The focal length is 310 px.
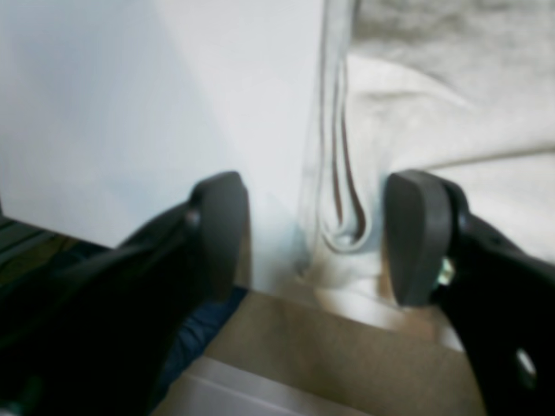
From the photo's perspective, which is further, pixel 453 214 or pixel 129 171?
pixel 129 171

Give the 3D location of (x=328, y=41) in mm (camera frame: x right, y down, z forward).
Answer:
(17, -55, 103)

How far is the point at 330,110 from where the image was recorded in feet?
0.361

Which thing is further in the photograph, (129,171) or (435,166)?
(129,171)

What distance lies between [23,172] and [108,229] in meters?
0.051

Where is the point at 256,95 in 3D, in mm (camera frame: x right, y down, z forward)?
(-7, -41, 118)

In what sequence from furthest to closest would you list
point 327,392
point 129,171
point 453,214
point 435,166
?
point 327,392 > point 129,171 > point 435,166 > point 453,214

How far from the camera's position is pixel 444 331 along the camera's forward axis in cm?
12.5

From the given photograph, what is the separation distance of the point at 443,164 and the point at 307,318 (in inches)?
40.70

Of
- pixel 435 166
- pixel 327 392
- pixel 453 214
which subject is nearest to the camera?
pixel 453 214

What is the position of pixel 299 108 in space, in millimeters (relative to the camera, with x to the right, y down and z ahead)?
(8, -36, 114)

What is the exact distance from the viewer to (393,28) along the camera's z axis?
0.096 metres

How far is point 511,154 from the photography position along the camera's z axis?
9.6cm

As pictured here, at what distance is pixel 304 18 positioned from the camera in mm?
103

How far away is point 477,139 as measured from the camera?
0.319ft

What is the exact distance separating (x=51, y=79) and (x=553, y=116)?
0.191 m

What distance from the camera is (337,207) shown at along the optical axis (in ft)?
0.372

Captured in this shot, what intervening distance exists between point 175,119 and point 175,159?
0.016 meters

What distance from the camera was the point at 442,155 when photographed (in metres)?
0.103

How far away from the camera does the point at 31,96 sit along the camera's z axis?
0.153 m

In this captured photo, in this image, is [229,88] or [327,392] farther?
[327,392]

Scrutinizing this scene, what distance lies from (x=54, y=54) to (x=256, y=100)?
0.290 ft
